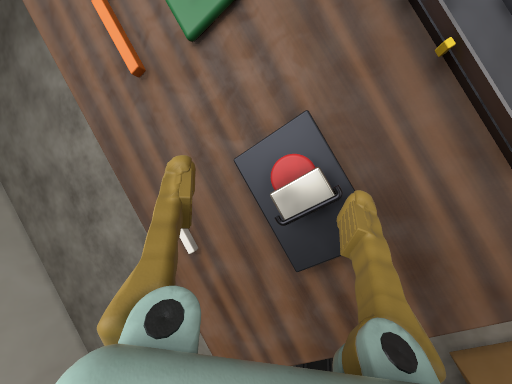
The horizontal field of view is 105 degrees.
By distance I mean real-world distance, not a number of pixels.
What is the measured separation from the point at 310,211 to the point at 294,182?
0.111 ft

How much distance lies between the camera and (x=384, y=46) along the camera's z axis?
20.6cm

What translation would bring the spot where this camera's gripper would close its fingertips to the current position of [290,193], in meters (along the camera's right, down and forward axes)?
(0.026, 0.002, 0.071)

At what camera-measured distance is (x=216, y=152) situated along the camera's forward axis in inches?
11.08

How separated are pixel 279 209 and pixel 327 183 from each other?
56mm

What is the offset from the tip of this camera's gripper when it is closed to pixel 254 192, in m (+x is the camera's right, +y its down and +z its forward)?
(-0.012, 0.001, 0.120)

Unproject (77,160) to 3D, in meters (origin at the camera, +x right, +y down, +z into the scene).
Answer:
(-1.288, -0.227, 1.418)

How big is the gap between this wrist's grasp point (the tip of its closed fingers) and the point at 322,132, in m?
0.14

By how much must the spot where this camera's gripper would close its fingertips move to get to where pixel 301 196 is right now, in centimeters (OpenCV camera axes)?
(3.7, 0.5, 6.8)

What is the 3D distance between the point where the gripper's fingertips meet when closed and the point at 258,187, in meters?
0.12

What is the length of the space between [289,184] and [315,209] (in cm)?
3.6

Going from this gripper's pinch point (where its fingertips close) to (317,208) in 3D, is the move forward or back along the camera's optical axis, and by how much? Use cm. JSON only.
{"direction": "forward", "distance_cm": 6.2}

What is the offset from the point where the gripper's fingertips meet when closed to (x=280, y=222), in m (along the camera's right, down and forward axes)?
(0.016, 0.034, 0.076)

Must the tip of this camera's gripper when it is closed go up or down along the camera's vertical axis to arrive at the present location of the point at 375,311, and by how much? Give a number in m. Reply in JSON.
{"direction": "down", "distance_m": 0.043}

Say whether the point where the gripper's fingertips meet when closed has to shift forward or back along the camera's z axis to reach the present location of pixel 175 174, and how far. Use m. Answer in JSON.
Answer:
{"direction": "back", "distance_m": 0.026}

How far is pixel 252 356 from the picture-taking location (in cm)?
31.0

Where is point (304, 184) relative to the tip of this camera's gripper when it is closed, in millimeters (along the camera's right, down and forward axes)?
(40, -7, 66)

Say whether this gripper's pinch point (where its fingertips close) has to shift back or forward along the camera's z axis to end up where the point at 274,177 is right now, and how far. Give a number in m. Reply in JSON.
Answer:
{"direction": "forward", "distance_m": 0.088}

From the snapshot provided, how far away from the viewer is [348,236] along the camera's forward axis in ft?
0.35

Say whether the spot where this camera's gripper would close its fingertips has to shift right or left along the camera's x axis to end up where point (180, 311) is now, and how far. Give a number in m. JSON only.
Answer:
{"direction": "left", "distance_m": 0.030}
